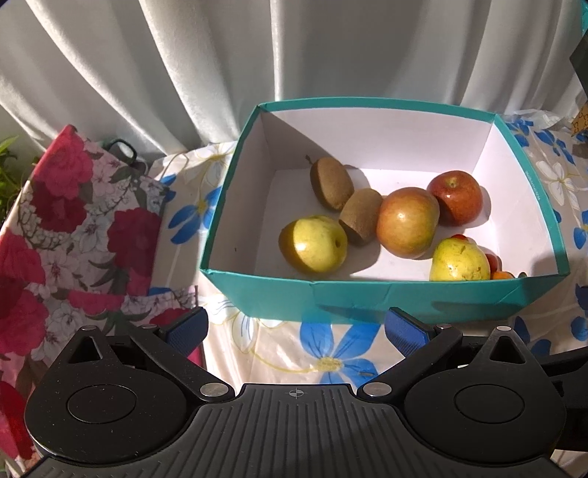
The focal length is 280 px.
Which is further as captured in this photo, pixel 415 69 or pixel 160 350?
pixel 415 69

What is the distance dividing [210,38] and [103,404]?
0.364 m

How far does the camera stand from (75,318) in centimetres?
22.1

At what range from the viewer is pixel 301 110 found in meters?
0.287

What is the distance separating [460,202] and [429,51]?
26.6 cm

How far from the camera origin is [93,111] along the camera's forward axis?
0.327 meters

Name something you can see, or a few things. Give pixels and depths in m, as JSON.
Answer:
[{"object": "black clip", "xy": [123, 150], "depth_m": 0.409}, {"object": "red floral cloth", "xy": [73, 235], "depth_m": 0.241}, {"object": "teal box", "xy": [332, 294], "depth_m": 0.180}]

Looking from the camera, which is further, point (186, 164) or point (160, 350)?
point (186, 164)

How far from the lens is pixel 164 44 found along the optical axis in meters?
0.250

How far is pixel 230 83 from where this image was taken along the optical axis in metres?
0.327

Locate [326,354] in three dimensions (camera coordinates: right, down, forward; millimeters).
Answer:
(31, 109, 243)

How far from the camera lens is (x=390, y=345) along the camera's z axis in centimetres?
23.7

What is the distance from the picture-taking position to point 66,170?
9.38 inches

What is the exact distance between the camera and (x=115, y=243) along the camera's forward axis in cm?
28.5

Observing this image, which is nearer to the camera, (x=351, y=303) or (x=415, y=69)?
(x=351, y=303)

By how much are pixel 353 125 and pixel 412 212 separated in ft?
0.429

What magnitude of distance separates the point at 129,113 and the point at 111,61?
89 mm

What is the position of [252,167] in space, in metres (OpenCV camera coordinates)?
(-0.045, -0.076, 0.287)
